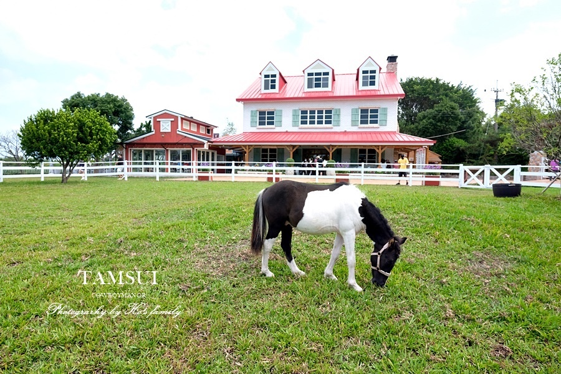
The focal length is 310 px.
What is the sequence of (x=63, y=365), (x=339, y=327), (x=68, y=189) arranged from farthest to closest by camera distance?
1. (x=68, y=189)
2. (x=339, y=327)
3. (x=63, y=365)

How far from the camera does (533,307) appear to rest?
3.27 meters

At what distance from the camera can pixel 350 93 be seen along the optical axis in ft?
71.1

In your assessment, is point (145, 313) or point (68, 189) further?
point (68, 189)

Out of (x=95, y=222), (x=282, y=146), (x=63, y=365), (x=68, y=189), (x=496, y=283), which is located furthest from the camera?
(x=282, y=146)

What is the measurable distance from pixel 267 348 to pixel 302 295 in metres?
0.93

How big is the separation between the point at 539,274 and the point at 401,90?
19.6m

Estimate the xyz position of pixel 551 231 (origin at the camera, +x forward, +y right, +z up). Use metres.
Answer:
(5.46, 4.84, -0.80)

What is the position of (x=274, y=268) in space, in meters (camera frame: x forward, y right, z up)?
(4.22, -0.08, -1.13)

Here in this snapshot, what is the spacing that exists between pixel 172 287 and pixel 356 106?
20.4 metres

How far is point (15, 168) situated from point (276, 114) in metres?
15.9

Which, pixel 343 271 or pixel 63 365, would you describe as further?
pixel 343 271

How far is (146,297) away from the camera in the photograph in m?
3.38

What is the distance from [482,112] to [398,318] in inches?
1711

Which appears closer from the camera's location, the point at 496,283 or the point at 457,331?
the point at 457,331

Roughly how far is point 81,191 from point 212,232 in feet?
29.7

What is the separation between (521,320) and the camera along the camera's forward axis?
10.1ft

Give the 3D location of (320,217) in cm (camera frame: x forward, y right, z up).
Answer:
(352, 45, -35)

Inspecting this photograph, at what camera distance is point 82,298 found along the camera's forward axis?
328 centimetres

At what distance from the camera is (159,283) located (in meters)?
3.68

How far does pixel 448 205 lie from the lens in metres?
6.95

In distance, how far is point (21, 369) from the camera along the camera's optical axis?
235 cm

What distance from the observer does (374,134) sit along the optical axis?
20656mm
